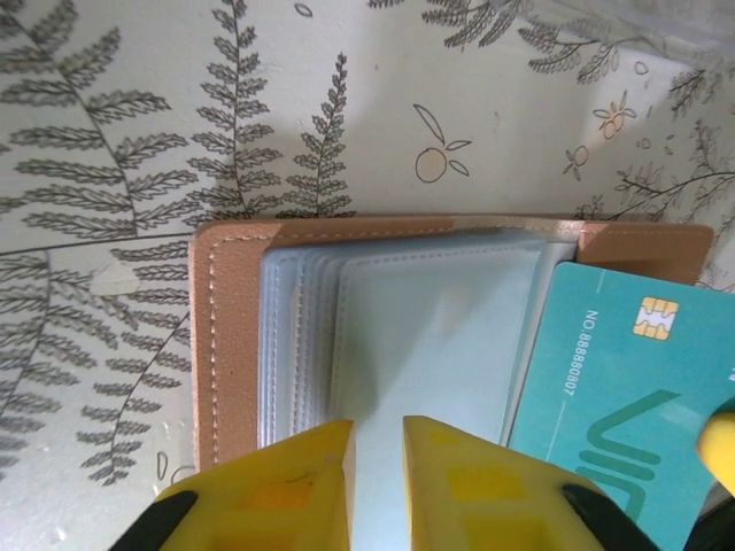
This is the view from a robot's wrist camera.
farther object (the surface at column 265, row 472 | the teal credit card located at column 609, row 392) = teal credit card located at column 609, row 392
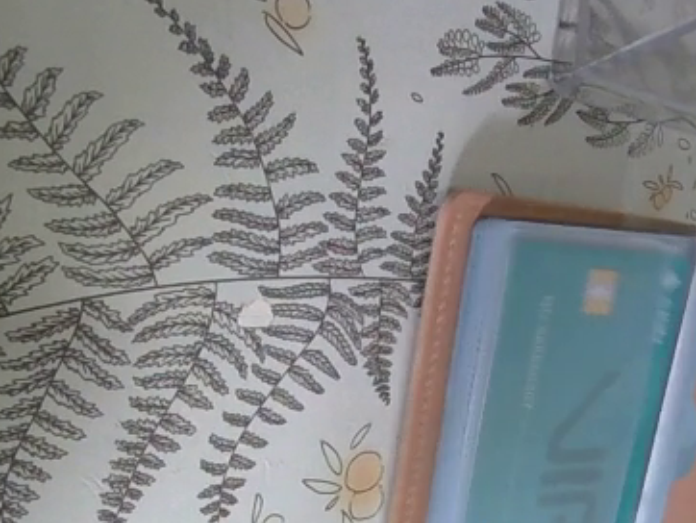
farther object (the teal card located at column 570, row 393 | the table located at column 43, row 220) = teal card
